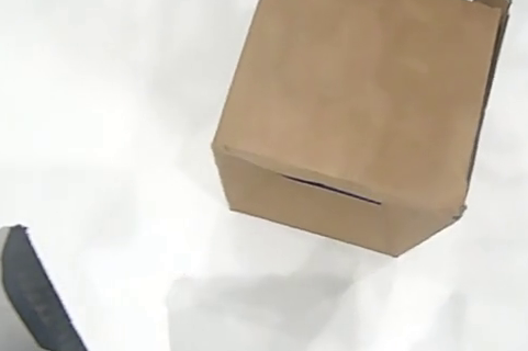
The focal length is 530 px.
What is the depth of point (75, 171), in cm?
22.8
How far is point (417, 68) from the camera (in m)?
0.17
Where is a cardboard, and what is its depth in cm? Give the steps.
Location: (363, 77)
Edge pixels: (249, 31), (486, 99)
Size in pixels = sqrt((486 - 249)^2 + (99 - 31)^2) = 247 px
Real size ≈ 8.1 cm
Depth = focal length * real size / size in pixels = 530 * 8.1 / 247 = 17.4 cm
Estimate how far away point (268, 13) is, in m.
0.17
